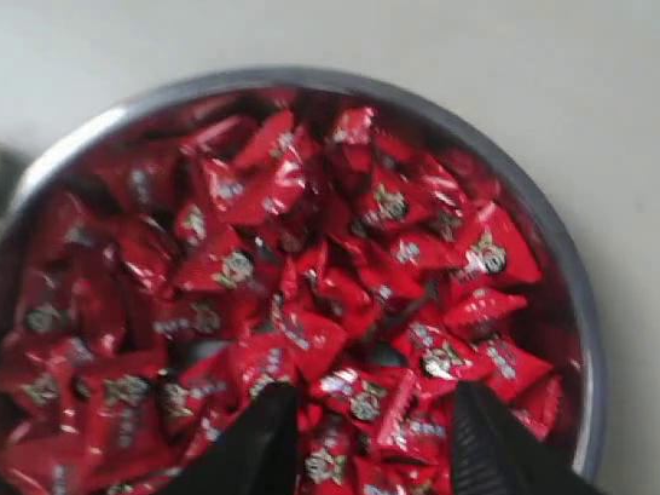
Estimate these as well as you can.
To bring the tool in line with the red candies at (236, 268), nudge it left.
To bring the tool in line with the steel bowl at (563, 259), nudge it right.
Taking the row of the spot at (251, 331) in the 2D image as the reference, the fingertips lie below it.
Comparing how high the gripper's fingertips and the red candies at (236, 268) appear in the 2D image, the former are lower.
